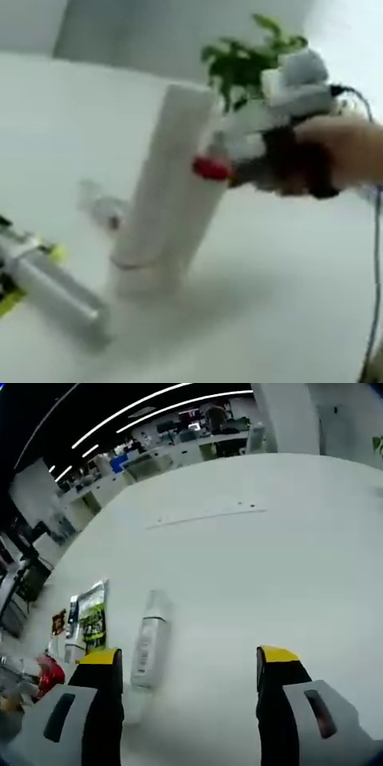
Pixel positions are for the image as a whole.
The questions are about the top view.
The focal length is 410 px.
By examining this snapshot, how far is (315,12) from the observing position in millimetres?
2481

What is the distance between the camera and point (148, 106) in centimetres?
105.4

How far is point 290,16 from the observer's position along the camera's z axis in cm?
259.1

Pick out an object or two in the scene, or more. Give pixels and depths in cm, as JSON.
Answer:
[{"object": "tall white tube", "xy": [161, 194], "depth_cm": 31.6}, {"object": "small bottle", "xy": [52, 290], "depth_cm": 28.5}, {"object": "red-collared cap", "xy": [209, 167], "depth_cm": 34.1}, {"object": "potted plant", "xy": [247, 69], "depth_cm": 108.5}]

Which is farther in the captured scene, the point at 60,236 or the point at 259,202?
the point at 259,202

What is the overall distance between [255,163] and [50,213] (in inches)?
8.81

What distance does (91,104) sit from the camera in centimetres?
87.8

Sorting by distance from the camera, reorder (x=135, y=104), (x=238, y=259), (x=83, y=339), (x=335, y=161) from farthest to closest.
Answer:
(x=135, y=104)
(x=238, y=259)
(x=335, y=161)
(x=83, y=339)

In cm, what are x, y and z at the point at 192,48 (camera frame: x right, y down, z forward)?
(4.1, -111.0, 306.0)

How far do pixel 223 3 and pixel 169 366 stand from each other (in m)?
3.004

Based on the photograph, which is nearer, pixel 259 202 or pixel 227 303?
pixel 227 303

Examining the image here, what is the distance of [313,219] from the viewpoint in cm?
76.1

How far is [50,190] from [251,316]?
0.276m

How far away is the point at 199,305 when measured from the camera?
1.273 feet

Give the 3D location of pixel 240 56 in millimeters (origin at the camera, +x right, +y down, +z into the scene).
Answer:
(149, -378, 1106)

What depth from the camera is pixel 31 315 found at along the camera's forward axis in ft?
0.937

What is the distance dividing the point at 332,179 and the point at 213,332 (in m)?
0.186

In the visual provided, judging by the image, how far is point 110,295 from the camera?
1.134 feet
